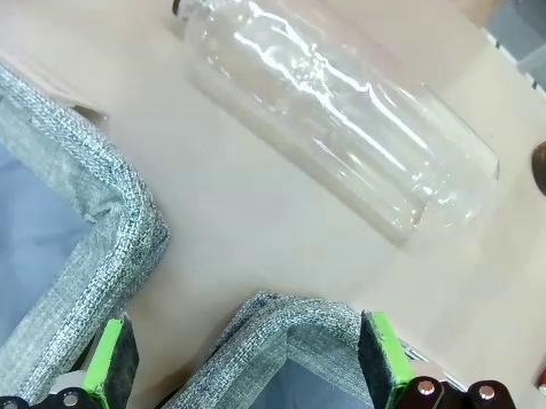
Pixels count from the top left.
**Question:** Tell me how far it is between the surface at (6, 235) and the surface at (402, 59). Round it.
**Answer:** 32 cm.

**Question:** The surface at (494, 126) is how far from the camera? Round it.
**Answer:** 33 cm.

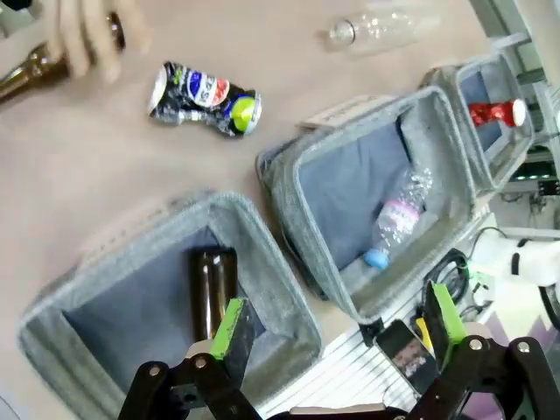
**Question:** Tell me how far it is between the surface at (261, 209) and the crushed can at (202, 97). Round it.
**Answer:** 16 cm.

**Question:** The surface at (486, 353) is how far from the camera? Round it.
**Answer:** 8 cm.

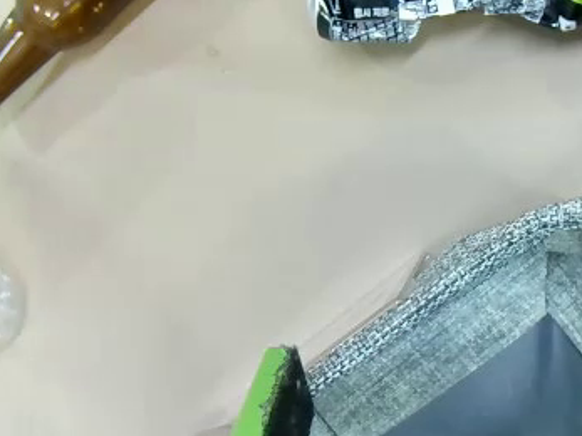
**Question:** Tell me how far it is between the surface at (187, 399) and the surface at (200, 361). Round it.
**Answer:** 2 cm.

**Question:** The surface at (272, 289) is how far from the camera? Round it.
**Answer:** 27 cm.

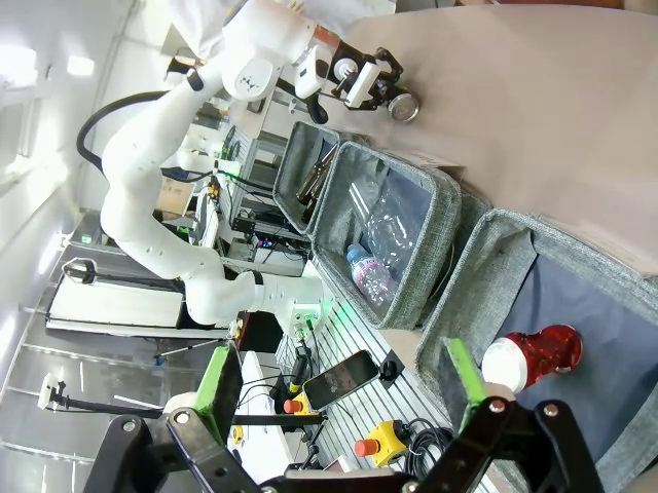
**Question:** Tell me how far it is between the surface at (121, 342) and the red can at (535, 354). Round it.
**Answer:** 392 cm.

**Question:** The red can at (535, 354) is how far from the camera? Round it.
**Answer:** 27 cm.

